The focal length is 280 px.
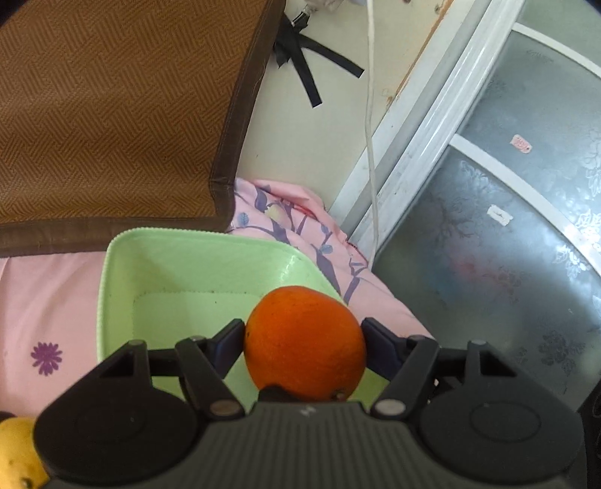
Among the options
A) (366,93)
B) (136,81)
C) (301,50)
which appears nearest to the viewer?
(136,81)

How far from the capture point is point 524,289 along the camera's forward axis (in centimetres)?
31.8

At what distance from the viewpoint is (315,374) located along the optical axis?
10.9cm

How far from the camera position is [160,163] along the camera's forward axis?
273 millimetres

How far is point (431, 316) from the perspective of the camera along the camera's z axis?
1.447 feet

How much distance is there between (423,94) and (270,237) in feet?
1.190

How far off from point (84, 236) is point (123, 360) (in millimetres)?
197

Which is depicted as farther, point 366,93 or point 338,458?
point 366,93

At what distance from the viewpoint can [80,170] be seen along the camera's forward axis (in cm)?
21.1

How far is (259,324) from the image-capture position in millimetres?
126

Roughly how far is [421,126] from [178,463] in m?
0.523

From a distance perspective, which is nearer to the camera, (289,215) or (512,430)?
(512,430)

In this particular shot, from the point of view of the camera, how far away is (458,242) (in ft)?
1.296

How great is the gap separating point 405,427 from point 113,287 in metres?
0.166

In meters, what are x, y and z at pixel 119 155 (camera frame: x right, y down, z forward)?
(-0.200, -0.110, 0.234)

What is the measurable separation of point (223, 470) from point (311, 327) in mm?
82

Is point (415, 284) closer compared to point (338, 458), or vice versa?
point (338, 458)

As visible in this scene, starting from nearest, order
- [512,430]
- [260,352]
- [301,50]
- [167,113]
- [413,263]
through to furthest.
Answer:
[512,430]
[260,352]
[167,113]
[301,50]
[413,263]

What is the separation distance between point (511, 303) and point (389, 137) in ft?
1.123

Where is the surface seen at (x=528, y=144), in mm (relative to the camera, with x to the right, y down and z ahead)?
(328, -170, 291)

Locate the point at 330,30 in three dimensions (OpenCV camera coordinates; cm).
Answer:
(3.2, -30.5, 28.1)

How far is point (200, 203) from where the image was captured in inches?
12.19

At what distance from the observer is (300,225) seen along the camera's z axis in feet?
1.394
